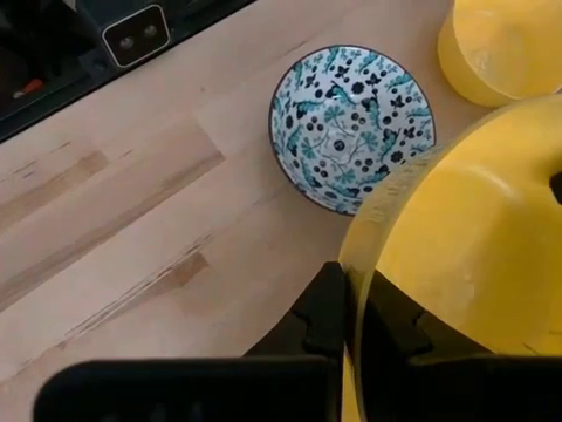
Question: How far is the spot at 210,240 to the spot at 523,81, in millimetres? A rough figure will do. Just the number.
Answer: 317

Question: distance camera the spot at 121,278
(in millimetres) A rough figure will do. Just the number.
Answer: 277

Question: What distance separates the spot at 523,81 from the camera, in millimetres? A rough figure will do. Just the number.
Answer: 336

